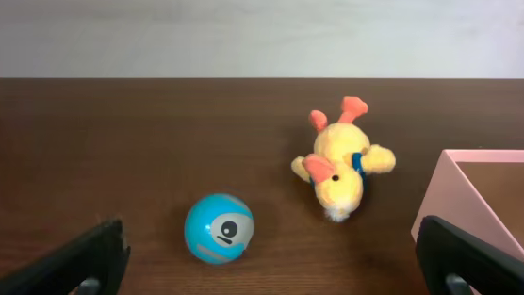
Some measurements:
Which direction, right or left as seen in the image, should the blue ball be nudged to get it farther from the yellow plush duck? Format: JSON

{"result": "left"}

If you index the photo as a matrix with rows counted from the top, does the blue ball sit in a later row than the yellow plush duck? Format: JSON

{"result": "yes"}

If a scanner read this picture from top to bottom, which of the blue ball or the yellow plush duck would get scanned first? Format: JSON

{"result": "the yellow plush duck"}

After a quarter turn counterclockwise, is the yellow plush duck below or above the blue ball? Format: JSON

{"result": "above"}

